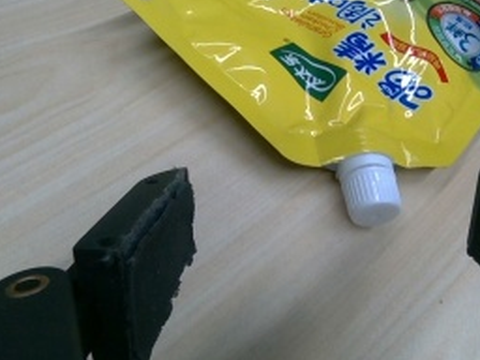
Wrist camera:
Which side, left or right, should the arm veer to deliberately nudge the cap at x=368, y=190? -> Right
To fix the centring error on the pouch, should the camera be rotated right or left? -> Right
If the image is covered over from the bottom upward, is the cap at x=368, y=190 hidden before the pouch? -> Yes
